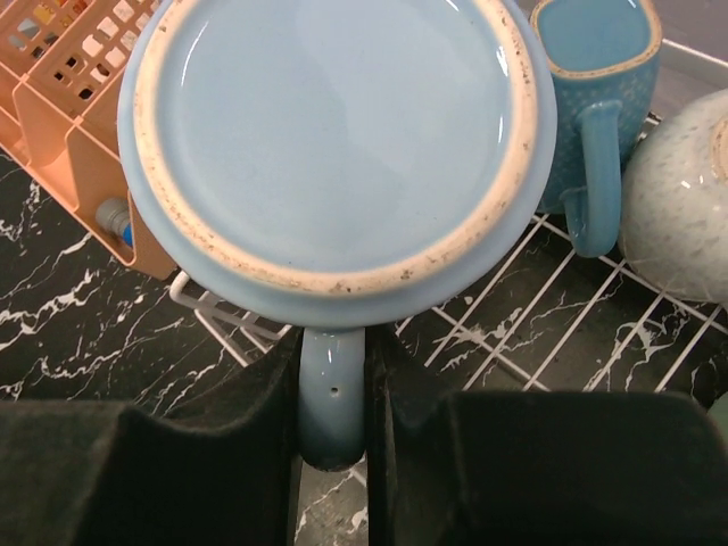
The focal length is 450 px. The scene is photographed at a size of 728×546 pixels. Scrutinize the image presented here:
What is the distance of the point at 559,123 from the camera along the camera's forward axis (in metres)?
0.206

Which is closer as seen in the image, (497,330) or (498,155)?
(498,155)

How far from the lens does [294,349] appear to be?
109mm

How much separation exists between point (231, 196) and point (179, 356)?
0.296 meters

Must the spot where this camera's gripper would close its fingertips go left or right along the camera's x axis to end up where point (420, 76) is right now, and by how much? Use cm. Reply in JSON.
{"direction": "right", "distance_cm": 2.1}

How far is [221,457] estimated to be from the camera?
0.046 meters

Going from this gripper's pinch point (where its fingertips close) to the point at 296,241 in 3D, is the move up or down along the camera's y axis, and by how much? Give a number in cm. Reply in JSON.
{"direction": "up", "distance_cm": 2.4}

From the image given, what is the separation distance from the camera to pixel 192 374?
350mm

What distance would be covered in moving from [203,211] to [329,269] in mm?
30

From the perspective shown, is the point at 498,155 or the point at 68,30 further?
the point at 68,30

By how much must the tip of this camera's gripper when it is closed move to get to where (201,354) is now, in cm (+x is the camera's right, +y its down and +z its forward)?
(-12.1, 4.4, 20.3)

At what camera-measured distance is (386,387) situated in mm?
86

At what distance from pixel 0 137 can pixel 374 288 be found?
0.495m

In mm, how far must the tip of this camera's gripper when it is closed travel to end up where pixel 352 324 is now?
53

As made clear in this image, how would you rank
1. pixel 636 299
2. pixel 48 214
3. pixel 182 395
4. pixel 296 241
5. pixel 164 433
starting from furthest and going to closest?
pixel 48 214 > pixel 182 395 > pixel 636 299 > pixel 296 241 > pixel 164 433

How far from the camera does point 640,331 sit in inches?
11.35

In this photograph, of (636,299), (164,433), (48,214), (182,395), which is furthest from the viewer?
(48,214)

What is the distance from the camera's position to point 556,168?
9.16 inches

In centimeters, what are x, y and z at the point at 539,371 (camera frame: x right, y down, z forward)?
(11.6, 6.2, 29.5)

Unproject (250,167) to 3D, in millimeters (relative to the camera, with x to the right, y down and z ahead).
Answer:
(-25, -24, 99)

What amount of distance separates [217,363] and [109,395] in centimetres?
9.8

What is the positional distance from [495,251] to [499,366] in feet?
0.730

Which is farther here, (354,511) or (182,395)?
(182,395)

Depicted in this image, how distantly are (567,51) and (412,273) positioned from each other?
15.6cm

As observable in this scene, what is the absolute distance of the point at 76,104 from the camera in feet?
1.278

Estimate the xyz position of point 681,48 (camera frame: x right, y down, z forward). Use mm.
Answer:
(160, -115, 223)

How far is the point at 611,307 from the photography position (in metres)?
0.296
